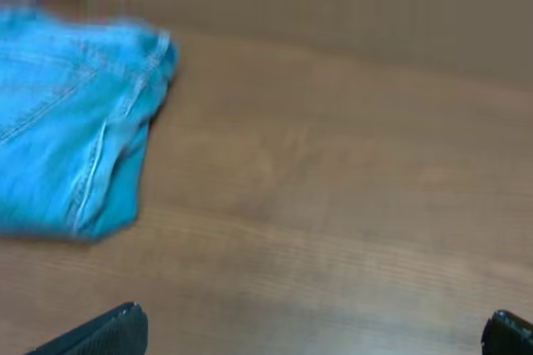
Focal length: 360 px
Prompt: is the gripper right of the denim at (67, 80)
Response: yes

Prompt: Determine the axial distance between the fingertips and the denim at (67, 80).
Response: 27.4 centimetres

